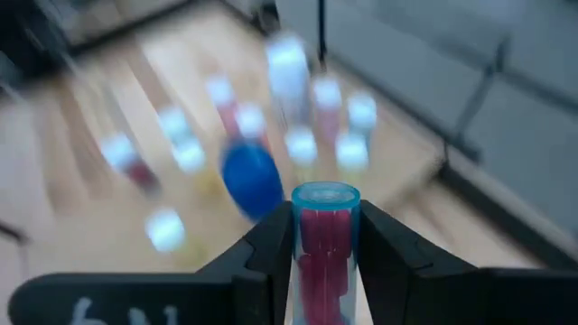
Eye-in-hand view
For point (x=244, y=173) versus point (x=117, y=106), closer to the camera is point (x=244, y=173).
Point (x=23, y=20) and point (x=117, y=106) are 24 centimetres apart.
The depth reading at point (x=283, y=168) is 30 centimetres.
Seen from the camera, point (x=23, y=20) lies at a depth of 48 centimetres.
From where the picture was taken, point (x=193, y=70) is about 47 centimetres away.
